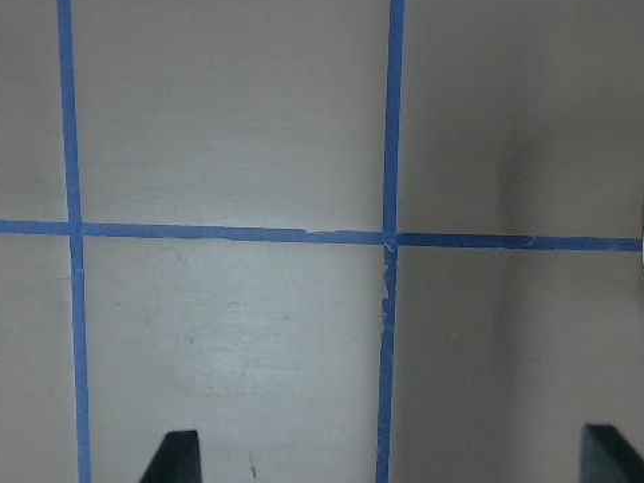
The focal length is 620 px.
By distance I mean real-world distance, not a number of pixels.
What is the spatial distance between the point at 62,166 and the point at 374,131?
0.772ft

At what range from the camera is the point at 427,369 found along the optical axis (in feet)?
1.581

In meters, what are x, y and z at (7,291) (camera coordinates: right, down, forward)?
(-0.245, 0.038, 0.493)

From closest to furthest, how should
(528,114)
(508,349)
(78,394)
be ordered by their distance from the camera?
(528,114) → (508,349) → (78,394)

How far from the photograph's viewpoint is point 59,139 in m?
0.466

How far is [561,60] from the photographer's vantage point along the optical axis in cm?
43.1

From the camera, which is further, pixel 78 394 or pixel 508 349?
pixel 78 394

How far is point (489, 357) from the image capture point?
18.77 inches

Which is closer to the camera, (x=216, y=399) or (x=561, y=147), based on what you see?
(x=561, y=147)

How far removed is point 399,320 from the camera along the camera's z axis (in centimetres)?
47.6

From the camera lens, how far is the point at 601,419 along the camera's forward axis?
480mm

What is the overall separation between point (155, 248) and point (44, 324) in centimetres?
11.0

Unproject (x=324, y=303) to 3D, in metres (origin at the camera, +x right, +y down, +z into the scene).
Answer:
(0.002, 0.047, 0.477)

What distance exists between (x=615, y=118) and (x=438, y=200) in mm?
138

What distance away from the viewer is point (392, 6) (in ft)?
1.417

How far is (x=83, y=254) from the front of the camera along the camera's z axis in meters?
0.483

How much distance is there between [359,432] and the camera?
1.627ft

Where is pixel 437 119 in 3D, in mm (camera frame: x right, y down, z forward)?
(83, -88, 445)

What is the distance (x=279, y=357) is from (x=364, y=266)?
9.9 cm

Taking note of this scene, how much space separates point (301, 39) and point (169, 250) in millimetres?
187

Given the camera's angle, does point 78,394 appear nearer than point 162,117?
No

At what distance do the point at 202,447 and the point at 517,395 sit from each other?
0.252 meters

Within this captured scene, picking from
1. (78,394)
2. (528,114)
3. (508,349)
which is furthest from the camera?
(78,394)
